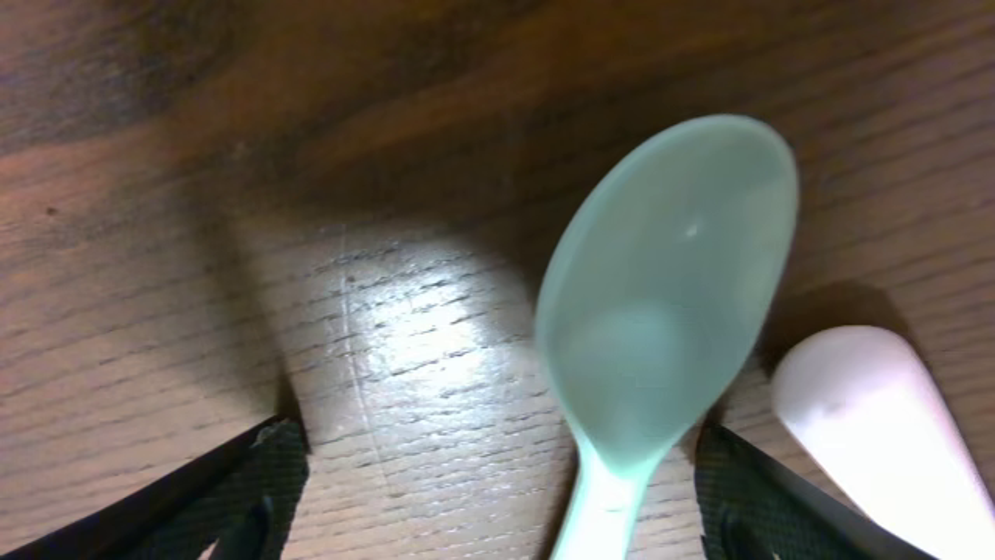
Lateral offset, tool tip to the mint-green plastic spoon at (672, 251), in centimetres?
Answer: 2.5 cm to the right.
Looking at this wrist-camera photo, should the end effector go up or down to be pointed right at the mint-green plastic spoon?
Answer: Up.
